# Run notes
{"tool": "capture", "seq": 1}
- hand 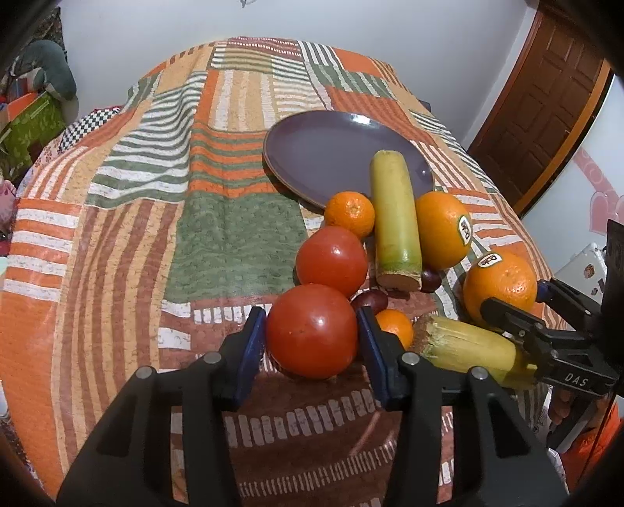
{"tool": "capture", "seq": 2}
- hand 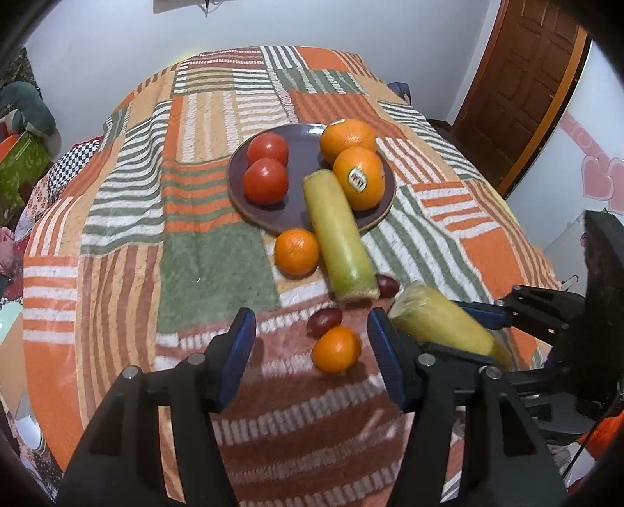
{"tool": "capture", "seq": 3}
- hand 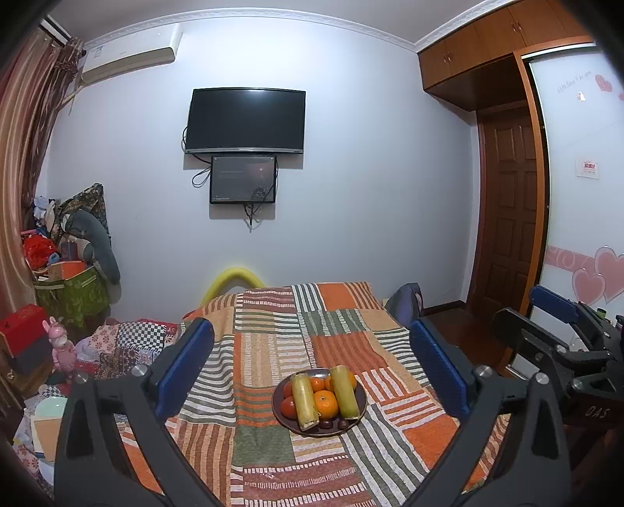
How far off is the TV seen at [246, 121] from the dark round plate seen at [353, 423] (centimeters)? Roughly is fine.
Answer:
approximately 148 centimeters
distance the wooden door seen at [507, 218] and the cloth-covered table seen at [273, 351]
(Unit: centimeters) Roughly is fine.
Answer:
approximately 211 centimeters
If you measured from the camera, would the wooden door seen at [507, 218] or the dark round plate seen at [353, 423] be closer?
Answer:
the dark round plate
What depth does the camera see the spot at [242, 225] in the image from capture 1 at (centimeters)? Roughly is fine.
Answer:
approximately 18 centimeters
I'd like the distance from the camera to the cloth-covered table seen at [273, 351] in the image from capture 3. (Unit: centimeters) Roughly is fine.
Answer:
approximately 59 centimeters
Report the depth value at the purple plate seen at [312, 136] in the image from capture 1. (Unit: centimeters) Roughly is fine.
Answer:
approximately 26 centimeters
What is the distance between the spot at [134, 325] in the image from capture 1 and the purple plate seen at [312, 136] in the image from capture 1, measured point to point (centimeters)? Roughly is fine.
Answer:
approximately 26 centimeters
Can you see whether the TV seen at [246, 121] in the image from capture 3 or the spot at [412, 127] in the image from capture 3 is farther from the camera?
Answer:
the spot at [412, 127] in the image from capture 3
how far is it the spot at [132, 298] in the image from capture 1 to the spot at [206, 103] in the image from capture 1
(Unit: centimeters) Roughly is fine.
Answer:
approximately 28 centimeters
